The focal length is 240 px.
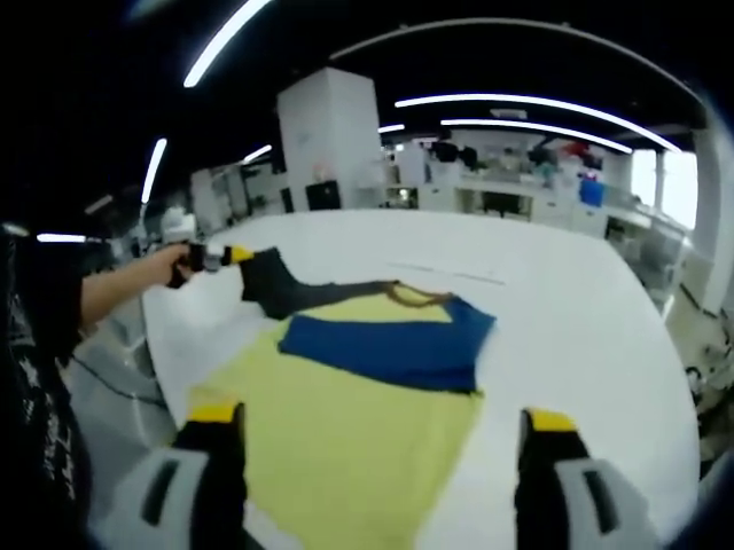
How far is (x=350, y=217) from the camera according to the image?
1.181 meters

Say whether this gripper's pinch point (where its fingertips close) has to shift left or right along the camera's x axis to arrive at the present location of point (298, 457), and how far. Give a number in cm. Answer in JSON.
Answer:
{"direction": "left", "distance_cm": 9.6}

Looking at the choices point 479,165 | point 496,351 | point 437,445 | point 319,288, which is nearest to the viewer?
point 437,445

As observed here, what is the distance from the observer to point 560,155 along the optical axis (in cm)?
406.9

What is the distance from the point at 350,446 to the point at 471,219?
97.2 centimetres

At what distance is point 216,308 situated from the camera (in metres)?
0.512

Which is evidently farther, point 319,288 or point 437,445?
point 319,288

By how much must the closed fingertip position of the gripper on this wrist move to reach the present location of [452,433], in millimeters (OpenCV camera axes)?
(68, 91, 88)

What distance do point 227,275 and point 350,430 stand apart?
2.319ft

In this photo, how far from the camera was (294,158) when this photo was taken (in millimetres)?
2704

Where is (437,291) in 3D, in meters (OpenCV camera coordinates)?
(0.119, -0.009, 0.470)

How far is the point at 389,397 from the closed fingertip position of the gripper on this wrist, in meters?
0.158

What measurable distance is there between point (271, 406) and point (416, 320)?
260 mm

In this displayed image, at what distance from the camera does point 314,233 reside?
0.988 m

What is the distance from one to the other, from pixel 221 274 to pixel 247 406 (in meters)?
0.639

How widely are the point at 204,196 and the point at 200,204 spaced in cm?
22.7

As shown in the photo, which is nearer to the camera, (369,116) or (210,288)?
(210,288)

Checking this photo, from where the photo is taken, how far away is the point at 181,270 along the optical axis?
317 millimetres

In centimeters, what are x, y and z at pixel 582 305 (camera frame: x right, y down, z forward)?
(41.6, 1.9, 35.9)

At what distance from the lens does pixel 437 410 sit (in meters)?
0.245

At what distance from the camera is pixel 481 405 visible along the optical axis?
0.790 ft

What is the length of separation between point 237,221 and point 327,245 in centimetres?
588.4

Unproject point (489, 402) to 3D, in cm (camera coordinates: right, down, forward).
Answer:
(13.0, 12.5, 24.1)

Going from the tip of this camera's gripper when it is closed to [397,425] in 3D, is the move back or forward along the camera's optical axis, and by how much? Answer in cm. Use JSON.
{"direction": "forward", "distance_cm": 10.8}

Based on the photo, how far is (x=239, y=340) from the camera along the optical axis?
0.393 metres

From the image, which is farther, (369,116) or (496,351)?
(369,116)

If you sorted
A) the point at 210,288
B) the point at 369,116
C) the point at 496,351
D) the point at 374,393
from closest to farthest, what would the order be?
the point at 374,393 → the point at 496,351 → the point at 210,288 → the point at 369,116
